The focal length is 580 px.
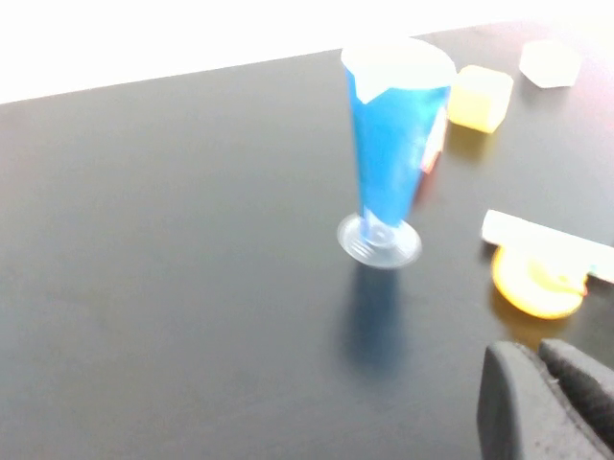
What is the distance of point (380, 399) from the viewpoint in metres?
0.302

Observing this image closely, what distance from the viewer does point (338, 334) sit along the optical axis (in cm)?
33.4

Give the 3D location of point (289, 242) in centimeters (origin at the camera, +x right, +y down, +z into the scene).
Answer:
(-1.4, 0.5, 39.4)

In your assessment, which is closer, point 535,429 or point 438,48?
point 535,429

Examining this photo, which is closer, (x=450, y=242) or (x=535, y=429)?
(x=535, y=429)

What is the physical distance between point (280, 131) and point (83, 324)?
0.245 m

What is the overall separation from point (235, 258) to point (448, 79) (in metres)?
0.172

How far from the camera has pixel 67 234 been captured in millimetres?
395

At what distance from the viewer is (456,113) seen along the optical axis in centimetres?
51.7

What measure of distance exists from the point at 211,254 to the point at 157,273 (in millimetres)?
37

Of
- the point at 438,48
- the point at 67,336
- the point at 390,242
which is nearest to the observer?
the point at 67,336

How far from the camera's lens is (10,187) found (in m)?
0.434

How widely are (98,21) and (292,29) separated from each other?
0.198 meters

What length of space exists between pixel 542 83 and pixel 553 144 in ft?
0.371

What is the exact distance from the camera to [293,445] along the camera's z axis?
281 mm

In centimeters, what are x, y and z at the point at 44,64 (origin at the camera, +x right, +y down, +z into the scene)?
(-24.5, -15.9, 54.4)

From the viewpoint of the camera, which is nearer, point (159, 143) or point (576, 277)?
point (576, 277)

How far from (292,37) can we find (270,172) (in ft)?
0.787

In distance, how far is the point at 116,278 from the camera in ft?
1.197

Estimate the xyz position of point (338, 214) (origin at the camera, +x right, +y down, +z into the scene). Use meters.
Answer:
(0.021, -0.016, 0.420)

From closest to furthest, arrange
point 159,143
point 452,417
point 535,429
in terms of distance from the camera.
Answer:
point 535,429 < point 452,417 < point 159,143

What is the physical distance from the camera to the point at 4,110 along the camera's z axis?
522 mm

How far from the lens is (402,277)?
372 millimetres
